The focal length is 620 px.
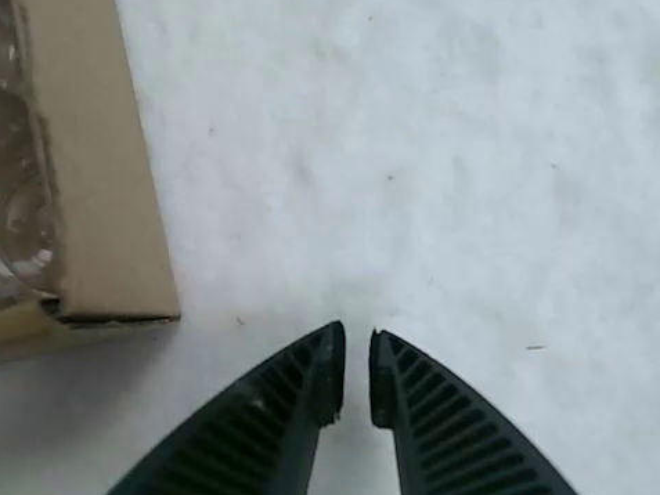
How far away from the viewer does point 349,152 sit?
17.5 centimetres

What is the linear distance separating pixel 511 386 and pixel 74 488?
117 millimetres

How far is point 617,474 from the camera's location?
0.152 meters

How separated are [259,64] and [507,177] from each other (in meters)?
0.076

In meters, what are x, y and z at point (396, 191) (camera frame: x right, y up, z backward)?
(0.018, 0.015, -0.172)

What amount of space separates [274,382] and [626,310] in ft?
0.323

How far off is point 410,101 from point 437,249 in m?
0.042

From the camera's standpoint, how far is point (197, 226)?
176 mm

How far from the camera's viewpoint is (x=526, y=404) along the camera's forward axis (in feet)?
0.519

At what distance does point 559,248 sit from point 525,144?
0.030 m

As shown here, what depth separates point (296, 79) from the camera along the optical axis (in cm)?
18.0

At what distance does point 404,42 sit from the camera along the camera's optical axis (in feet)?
0.584

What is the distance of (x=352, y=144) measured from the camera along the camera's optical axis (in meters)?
0.176

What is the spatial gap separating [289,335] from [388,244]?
0.119 feet

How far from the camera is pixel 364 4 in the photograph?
18.1 cm

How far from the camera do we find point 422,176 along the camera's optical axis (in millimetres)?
172

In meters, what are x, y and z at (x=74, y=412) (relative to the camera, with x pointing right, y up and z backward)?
(-0.069, -0.045, -0.174)

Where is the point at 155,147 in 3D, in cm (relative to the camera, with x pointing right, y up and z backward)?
(-4.8, 2.8, -18.2)
